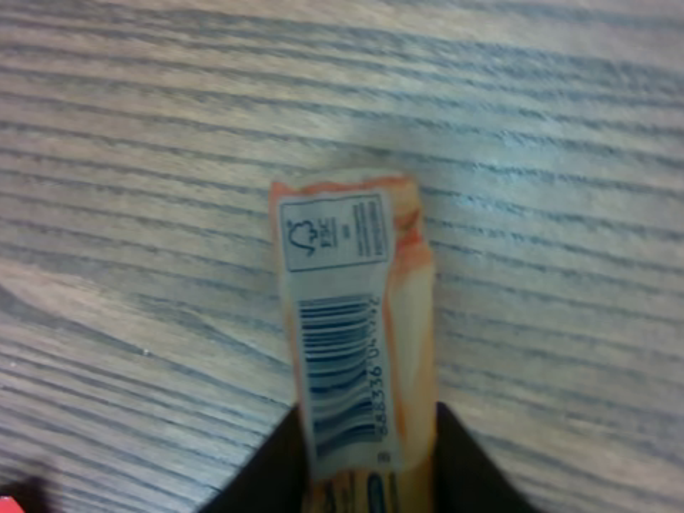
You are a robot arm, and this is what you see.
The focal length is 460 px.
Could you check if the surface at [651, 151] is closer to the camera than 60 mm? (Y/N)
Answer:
N
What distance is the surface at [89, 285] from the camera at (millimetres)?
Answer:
approximately 133 mm
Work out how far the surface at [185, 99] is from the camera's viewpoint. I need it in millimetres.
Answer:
approximately 127 mm
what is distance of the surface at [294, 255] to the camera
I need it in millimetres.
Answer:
approximately 71 mm
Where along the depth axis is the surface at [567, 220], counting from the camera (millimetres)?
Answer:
approximately 118 mm
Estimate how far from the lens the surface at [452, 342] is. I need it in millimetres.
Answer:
approximately 123 mm
